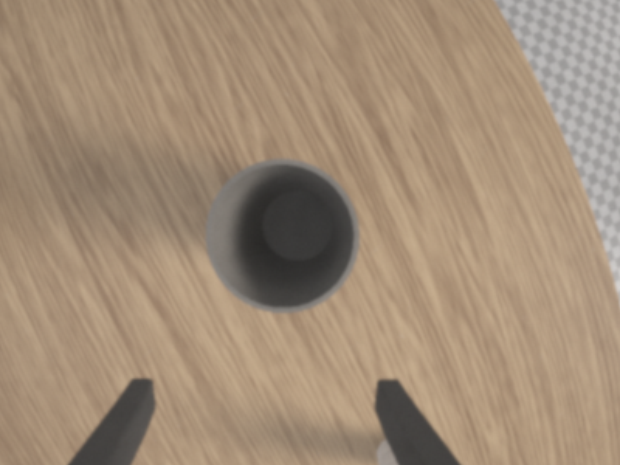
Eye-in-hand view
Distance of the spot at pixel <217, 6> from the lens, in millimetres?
349 mm
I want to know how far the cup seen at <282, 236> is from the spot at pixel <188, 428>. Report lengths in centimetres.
18.7 cm
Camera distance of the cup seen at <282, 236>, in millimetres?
355 mm
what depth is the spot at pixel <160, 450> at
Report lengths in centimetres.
38.0 cm
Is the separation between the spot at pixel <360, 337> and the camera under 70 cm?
yes
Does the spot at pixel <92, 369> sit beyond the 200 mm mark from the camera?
yes
